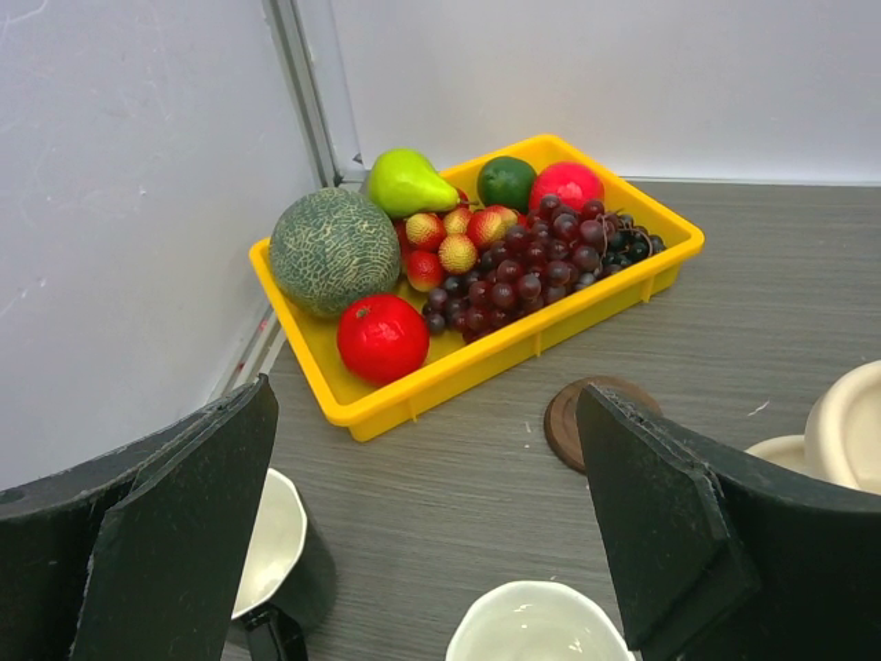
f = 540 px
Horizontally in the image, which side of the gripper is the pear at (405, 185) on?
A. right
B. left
B.
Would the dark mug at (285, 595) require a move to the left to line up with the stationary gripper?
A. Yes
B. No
B.
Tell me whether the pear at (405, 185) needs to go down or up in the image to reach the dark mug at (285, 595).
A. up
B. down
B.
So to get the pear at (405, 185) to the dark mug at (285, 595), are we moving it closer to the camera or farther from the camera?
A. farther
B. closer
B.
